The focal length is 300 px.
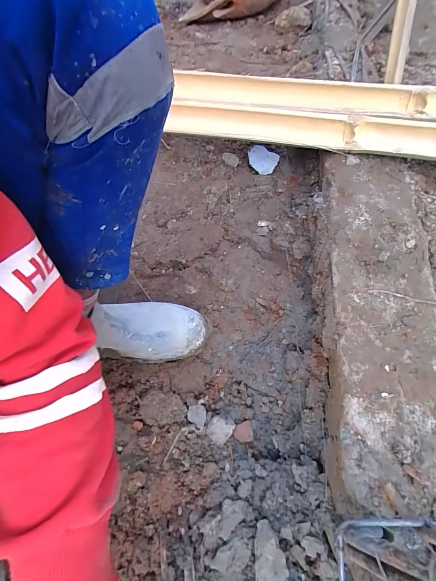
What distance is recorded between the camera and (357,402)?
35.7 centimetres

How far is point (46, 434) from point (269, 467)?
31.9cm

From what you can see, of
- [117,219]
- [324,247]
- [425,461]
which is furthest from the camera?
[324,247]

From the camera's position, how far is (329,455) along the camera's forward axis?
0.389 m

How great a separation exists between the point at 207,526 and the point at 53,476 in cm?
27.2

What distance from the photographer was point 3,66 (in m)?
0.158

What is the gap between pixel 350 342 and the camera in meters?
0.382

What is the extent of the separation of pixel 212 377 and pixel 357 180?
436 millimetres

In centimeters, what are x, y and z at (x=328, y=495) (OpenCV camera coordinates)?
(14.1, 25.6, 38.0)

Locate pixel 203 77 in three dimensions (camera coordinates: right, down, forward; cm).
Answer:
(-2.7, -43.7, 58.1)

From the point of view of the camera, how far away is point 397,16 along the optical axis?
1.763ft

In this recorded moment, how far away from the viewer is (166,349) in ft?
1.605

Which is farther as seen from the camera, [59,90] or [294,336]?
[294,336]

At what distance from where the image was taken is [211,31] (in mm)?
988

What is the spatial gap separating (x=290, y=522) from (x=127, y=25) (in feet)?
1.666

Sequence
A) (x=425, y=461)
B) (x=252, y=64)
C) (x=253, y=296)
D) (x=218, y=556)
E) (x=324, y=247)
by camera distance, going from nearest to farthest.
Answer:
(x=425, y=461)
(x=218, y=556)
(x=324, y=247)
(x=253, y=296)
(x=252, y=64)

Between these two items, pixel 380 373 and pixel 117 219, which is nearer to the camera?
pixel 117 219

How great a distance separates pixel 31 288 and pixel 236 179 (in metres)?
0.561

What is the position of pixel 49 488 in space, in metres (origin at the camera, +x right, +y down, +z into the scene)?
(-0.116, 0.137, 0.226)

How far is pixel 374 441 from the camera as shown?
1.113 feet

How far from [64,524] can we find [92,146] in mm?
258

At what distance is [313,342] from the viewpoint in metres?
0.476

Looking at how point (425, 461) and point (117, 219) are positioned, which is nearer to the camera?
point (117, 219)
